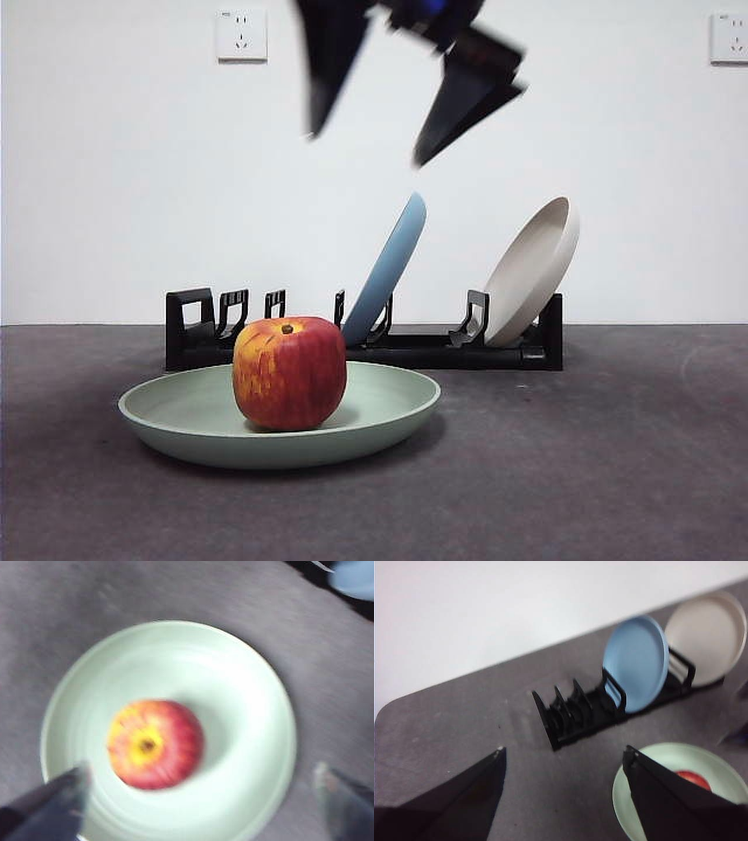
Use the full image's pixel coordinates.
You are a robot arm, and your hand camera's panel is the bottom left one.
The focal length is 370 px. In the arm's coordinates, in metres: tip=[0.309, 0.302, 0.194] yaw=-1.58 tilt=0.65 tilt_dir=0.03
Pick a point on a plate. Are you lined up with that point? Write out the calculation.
Plate: at (239, 703)
Spot straight below the gripper: (208, 793)
Error right in the picture ≈ 0.025 m
Error up in the picture ≈ 0.074 m
Picture right, in the arm's axes = (cos(yaw), sin(yaw)) = (cos(-1.58), sin(-1.58)) = (-0.009, -1.000)
Picture up, in the arm's axes = (-sin(yaw), cos(yaw)) = (1.000, -0.009)
Move = error right · picture right + error up · picture up = 0.025 · (-0.009, -1.000) + 0.074 · (1.000, -0.009) = (0.074, -0.026) m
New position = tip + move = (0.309, 0.302) + (0.074, -0.026) = (0.383, 0.276) m
Length of the move = √(0.074² + (-0.026)²) = 0.078 m
Lined up (within 0.02 m)? 0.078 ≥ 0.02, so no
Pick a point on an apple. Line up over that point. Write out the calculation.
Apple: at (154, 744)
Spot straight below the gripper: (208, 793)
Error right in the picture ≈ -0.036 m
Error up in the picture ≈ 0.029 m
Picture right, in the arm's axes = (cos(yaw), sin(yaw)) = (cos(-1.58), sin(-1.58)) = (-0.009, -1.000)
Picture up, in the arm's axes = (-sin(yaw), cos(yaw)) = (1.000, -0.009)
Move = error right · picture right + error up · picture up = -0.036 · (-0.009, -1.000) + 0.029 · (1.000, -0.009) = (0.029, 0.036) m
New position = tip + move = (0.309, 0.302) + (0.029, 0.036) = (0.338, 0.338) m
Length of the move = √(0.029² + 0.036²) = 0.046 m
Already lined up (within 0.02 m)? 0.046 ≥ 0.02, so no
